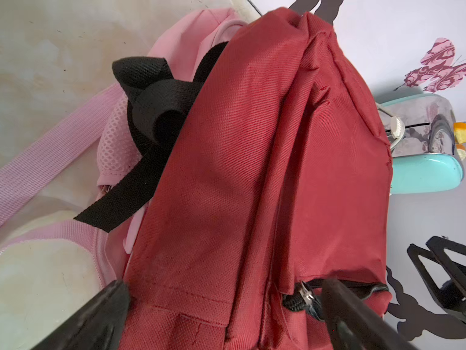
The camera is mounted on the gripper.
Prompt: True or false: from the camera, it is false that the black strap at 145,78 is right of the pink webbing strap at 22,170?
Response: false

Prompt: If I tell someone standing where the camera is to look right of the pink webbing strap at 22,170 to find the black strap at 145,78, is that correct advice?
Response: yes

